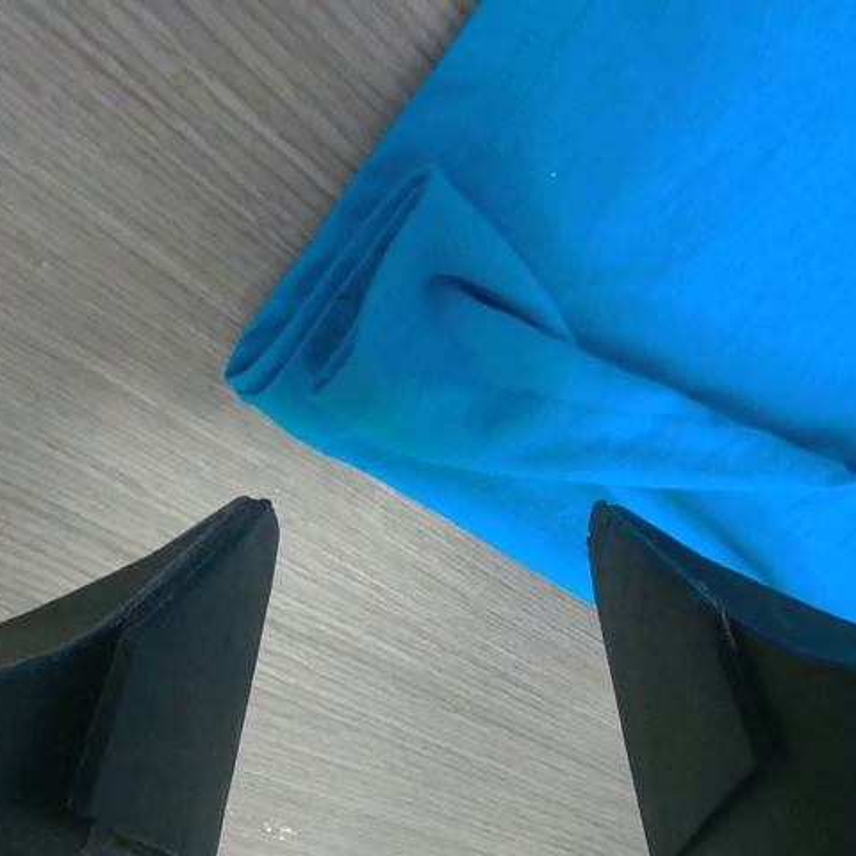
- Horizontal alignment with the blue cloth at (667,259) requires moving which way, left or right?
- right
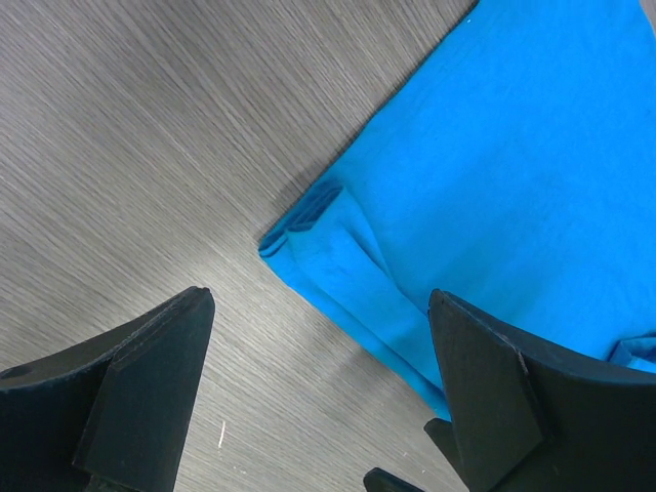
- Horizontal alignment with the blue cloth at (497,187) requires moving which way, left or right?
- right
